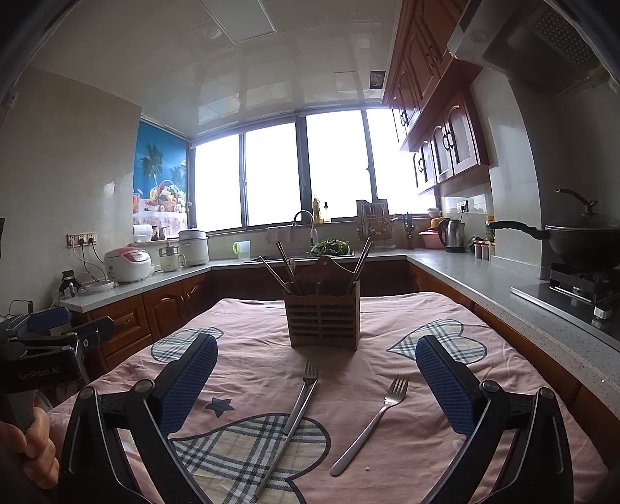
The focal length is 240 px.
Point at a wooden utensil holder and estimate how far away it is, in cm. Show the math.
Location: (319, 319)
Edges: (286, 316), (359, 315)
Size in pixels = √((359 - 286)² + (316 - 315)²) = 73 px
Real size ≈ 14.7 cm
Depth = focal length × real size / size in pixels = 240 × 14.7 / 73 = 48.3 cm
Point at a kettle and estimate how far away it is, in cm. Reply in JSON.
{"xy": [453, 228], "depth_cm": 140.5}
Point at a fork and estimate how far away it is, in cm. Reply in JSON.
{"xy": [397, 390], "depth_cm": 29.9}
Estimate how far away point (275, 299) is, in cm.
165.5
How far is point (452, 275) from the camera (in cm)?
76.3
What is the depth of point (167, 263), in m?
1.529
